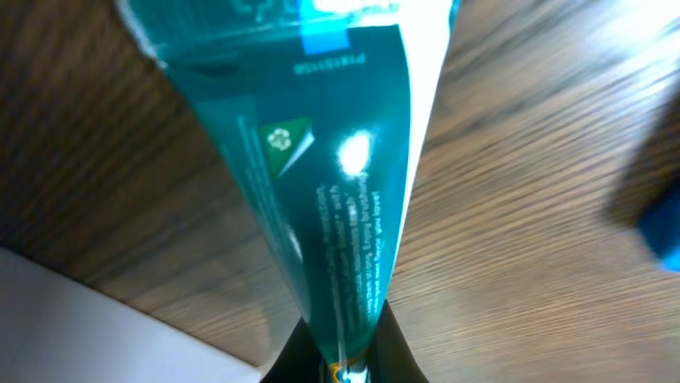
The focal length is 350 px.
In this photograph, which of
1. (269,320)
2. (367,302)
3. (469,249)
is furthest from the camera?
(269,320)

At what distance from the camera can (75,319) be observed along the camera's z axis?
0.309ft

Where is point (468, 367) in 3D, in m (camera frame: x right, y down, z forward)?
(0.051, 0.069, 0.133)

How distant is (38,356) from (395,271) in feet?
0.301

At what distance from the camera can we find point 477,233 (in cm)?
7.8

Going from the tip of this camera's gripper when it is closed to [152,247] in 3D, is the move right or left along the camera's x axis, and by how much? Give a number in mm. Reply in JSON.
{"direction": "left", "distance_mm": 47}

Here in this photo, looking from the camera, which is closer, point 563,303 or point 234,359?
point 563,303

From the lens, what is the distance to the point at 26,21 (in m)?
0.050

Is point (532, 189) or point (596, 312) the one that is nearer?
point (532, 189)

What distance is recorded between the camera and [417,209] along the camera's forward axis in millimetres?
73

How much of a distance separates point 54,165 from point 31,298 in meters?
0.043

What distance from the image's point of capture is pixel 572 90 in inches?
2.10

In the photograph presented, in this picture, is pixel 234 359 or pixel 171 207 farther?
pixel 234 359

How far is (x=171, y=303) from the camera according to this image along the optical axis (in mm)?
109

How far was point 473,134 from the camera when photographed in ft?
0.196

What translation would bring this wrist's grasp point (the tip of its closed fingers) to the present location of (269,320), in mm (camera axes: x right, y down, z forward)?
(-22, 8, 19)

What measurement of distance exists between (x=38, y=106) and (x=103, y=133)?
0.011 metres

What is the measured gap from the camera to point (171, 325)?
0.119 meters

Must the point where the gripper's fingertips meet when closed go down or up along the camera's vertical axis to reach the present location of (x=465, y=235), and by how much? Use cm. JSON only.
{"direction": "up", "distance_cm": 2.4}

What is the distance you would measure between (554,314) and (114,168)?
12.1 centimetres

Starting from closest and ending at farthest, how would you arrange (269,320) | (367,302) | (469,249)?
(367,302) < (469,249) < (269,320)

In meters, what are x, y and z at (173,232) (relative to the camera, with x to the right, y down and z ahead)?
(-0.040, 0.010, 0.083)

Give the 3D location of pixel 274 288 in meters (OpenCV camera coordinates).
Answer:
(-0.018, 0.028, 0.099)

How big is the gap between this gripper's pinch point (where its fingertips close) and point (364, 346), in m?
0.026

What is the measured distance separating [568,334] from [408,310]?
54 millimetres

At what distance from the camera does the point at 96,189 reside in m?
0.074

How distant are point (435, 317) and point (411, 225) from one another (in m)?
0.045
